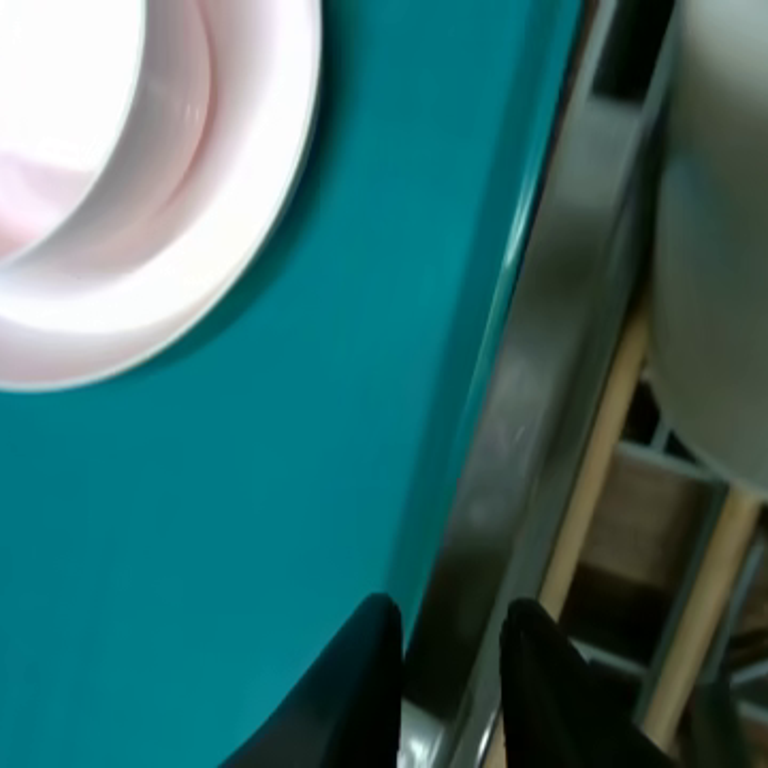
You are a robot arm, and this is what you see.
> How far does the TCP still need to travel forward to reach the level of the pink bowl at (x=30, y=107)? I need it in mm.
149 millimeters
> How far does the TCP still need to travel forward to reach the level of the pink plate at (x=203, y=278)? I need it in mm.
114 millimeters
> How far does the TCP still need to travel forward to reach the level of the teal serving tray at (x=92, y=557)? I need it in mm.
107 millimeters
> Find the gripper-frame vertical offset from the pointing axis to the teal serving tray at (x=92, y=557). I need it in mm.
75 millimeters down
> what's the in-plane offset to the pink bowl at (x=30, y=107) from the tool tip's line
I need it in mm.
127 millimeters left / 60 millimeters up
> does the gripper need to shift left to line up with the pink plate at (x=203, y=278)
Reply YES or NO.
YES
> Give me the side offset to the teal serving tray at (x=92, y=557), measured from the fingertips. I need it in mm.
117 millimeters left
